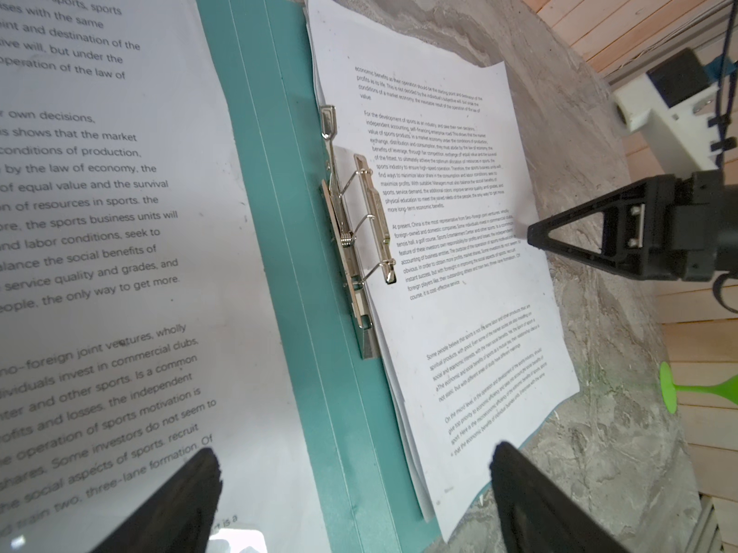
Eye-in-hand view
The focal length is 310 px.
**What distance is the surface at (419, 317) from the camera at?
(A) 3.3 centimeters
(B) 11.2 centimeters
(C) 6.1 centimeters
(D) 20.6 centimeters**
D

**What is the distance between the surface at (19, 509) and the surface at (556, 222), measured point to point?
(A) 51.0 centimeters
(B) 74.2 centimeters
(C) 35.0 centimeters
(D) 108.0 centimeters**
C

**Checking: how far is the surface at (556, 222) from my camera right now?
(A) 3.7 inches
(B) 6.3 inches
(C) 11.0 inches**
C

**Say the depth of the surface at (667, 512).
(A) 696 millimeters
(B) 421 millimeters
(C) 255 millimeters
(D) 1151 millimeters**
B

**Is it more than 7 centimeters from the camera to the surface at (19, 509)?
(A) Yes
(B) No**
A

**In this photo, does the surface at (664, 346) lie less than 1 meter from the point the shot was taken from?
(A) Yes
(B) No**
A

